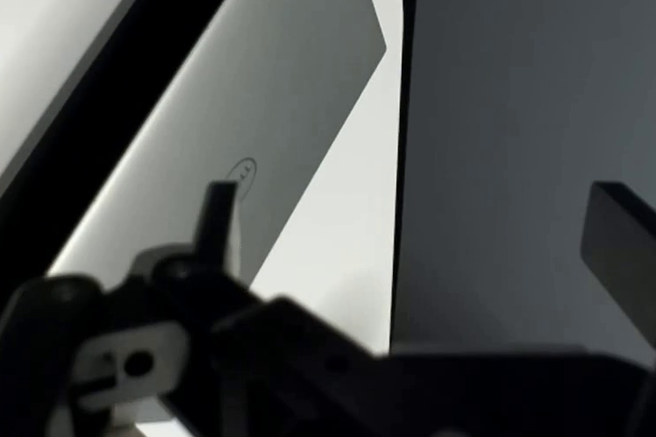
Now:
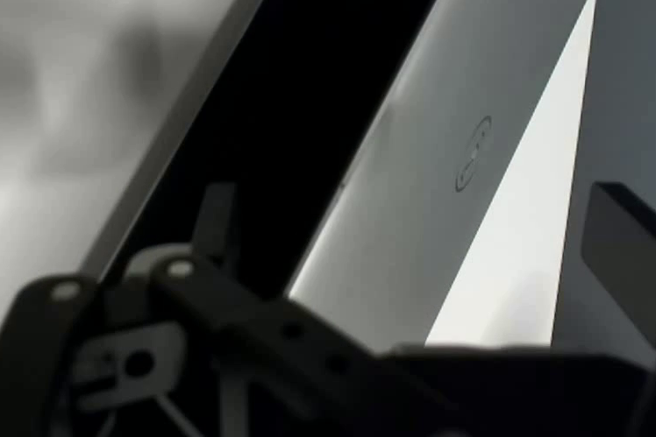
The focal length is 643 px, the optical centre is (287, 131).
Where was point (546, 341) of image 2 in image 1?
[385, 329]
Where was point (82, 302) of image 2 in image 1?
on the gripper
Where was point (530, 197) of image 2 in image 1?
[348, 211]
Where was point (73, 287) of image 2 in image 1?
on the gripper
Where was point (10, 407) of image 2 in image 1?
on the gripper
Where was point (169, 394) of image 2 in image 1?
on the gripper
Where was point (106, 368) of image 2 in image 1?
on the gripper
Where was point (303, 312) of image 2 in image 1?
on the gripper
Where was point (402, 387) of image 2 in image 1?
on the gripper
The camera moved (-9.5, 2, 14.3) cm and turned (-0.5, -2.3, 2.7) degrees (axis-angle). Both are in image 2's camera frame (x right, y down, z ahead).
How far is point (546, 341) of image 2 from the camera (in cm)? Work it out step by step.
In image 1: (385, 329)
Lens distortion: small
Corrected for the turn = (385, 329) rotated by (0.5, 2.3, -2.7) degrees = (420, 319)
Disparity in x = 420 − 546 = -126 px
Pixels from centre = 420 − 287 = 133 px
Depth = (focal length × move right − pixels from centre × move ahead) ÷ disparity = (643 × (-9.5) − 133 × 14.3) ÷ (-126) = (-6108.5 − 1901.9) ÷ (-126) = -8010.4 ÷ (-126) = 63.6 cm
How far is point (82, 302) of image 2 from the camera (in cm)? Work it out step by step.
In image 1: it moves with the camera, so can't triangulate
Depth by eye ≈ 10.4 cm
